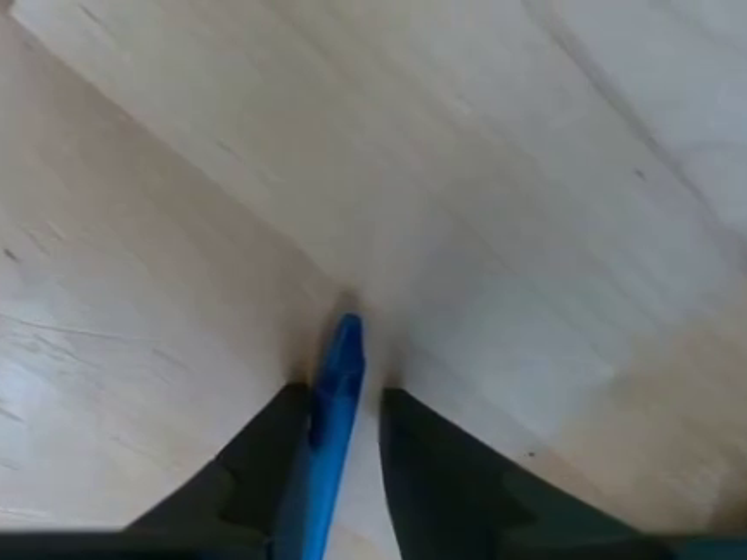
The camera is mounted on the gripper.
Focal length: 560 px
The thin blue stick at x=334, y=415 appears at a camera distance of 10 cm.
